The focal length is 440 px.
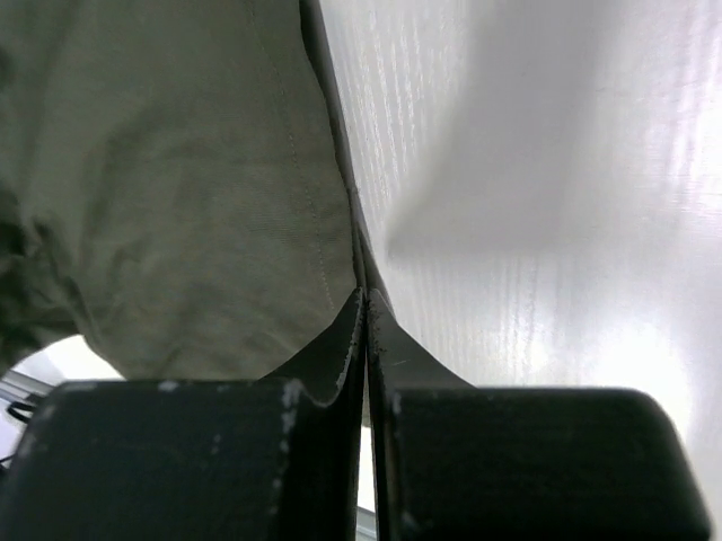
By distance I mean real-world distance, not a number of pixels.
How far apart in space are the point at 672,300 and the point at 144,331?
265 mm

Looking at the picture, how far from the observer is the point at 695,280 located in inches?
5.20

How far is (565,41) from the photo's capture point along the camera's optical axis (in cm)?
11.5

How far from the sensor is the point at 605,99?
11.8 centimetres

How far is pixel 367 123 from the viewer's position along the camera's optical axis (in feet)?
0.497

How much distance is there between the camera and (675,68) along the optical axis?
10.9 cm

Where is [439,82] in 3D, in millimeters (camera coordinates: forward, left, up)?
(135, -25, 61)

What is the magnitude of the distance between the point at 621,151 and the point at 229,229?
15.3 centimetres

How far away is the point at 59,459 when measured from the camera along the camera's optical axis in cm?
3.5

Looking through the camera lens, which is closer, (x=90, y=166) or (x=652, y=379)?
(x=652, y=379)

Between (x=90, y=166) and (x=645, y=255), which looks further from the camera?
(x=90, y=166)

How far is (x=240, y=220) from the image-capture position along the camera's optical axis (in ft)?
0.624

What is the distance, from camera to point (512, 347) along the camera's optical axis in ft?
0.572

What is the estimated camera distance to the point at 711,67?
0.347 ft

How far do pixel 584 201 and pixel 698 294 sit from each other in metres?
0.047

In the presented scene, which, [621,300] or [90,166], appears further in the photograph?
[90,166]

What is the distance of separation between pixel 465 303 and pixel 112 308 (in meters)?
0.219

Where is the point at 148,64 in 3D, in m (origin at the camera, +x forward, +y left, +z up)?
(0.173, 0.085, 0.086)

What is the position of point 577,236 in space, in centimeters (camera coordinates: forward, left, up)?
(14.1, -7.1, 1.3)

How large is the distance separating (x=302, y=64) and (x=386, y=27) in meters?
0.033

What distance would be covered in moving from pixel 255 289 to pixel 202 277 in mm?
32
